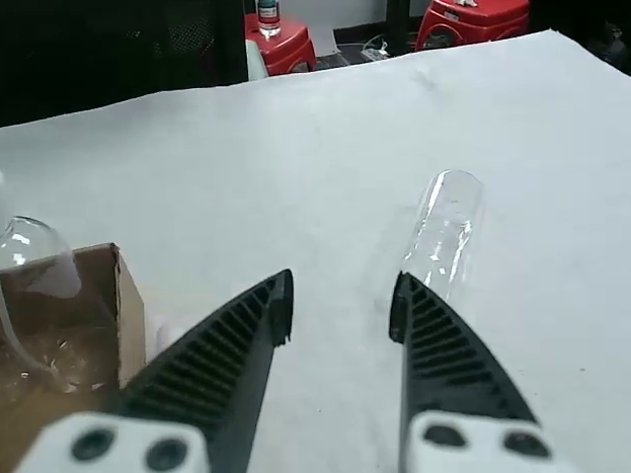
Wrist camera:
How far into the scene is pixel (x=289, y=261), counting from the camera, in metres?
0.299 m or so.

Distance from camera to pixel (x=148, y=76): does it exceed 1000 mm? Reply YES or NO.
NO

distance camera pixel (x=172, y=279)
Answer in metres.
The camera is 0.290 m from pixel (x=172, y=279).

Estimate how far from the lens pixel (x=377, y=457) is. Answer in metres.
Somewhere near 0.211 m.

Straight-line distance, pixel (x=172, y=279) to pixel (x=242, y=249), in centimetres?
Best guess: 4.8 cm.

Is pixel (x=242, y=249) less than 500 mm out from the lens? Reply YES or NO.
YES

